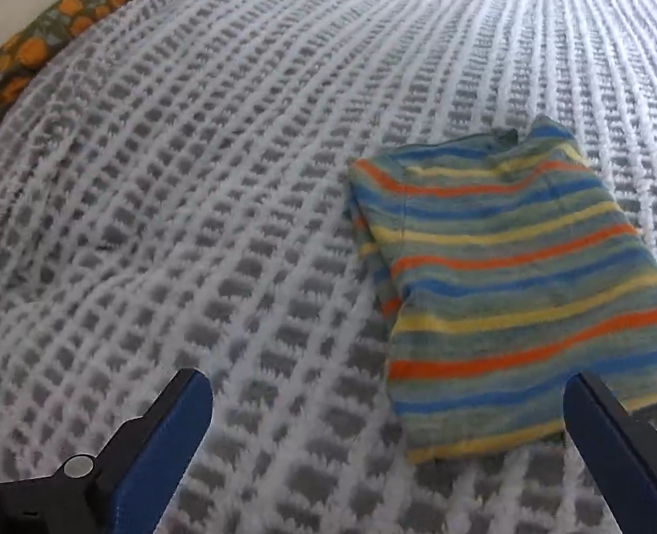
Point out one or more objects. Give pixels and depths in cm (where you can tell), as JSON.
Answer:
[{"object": "small striped garment", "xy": [522, 292], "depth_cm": 19.0}, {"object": "orange-patterned cover", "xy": [37, 43]}]

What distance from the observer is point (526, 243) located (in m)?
0.21

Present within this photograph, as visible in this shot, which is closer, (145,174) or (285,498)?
(285,498)

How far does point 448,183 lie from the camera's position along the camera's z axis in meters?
0.25

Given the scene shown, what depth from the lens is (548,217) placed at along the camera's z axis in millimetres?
216

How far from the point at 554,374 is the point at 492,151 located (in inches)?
6.40

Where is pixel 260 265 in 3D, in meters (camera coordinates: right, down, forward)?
(-0.038, -0.001, 0.241)

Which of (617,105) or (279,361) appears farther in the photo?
(617,105)

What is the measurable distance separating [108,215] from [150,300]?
88 mm

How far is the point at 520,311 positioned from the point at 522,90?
23.0cm

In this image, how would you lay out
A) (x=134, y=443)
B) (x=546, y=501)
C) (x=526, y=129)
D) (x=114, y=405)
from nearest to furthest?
(x=134, y=443) < (x=546, y=501) < (x=114, y=405) < (x=526, y=129)

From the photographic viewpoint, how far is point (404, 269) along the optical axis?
20.6 centimetres

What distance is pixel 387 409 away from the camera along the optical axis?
174 millimetres

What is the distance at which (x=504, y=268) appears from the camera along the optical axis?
201mm

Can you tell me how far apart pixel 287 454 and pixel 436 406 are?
0.211 ft

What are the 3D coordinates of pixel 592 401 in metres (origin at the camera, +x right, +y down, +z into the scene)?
(0.063, 0.034, 0.088)

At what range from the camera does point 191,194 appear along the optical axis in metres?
0.29

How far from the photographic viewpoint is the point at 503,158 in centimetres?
25.6
